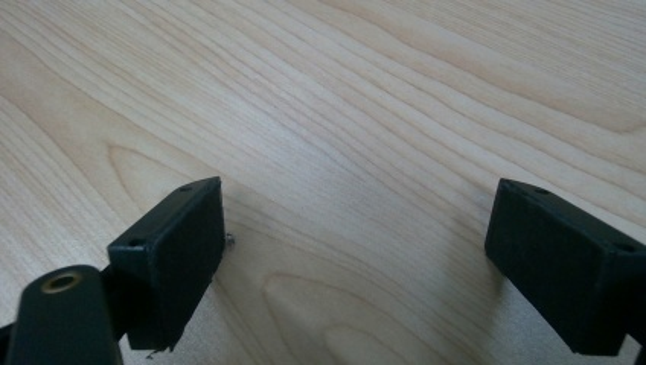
<question>Say the depth of the point at (433, 247).</question>
<answer>102 millimetres, roughly.</answer>
<question>So is the point at (253, 196) further from the camera than 200 millimetres, would you say? Reply YES or NO.</question>
<answer>NO</answer>
<question>What's the camera's distance to the point at (207, 116)?</question>
<answer>Estimated at 125 millimetres.</answer>
<question>Please tell me the depth of the point at (534, 47) as seen from the camera.</question>
<answer>Approximately 141 millimetres.</answer>
